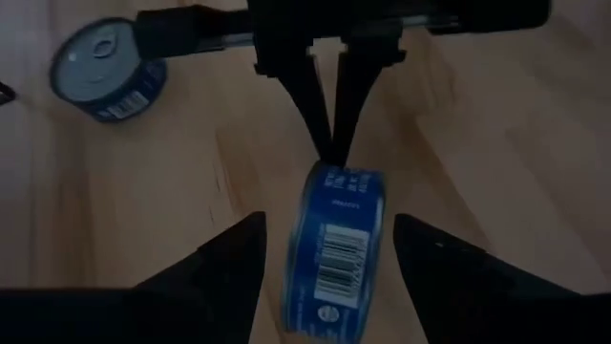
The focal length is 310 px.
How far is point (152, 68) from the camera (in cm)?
25.4
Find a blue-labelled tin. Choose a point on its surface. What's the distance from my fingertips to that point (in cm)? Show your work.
Where the fingertips would meet: at (336, 228), depth ~ 11.0 cm
Blue-labelled tin: at (334, 247), depth ~ 13.0 cm
Forward = object depth - fingertip depth = 13.0 - 11.0 = 2.0 cm
Right of the fingertips ~ 0.1 cm
Down from the fingertips ~ 1.1 cm
Straight-line distance = sqrt(forward**2 + right**2 + down**2) = sqrt(2.0**2 + 0.1**2 + 1.1**2) = 2.3 cm
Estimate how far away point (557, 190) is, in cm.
18.9
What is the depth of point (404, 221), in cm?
9.8
